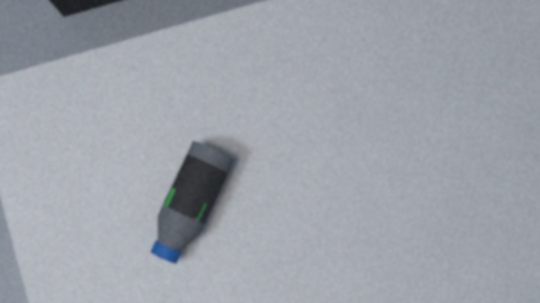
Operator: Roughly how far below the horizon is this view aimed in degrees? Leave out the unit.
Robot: 82
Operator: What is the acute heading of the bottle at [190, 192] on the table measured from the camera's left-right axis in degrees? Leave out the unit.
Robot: 65
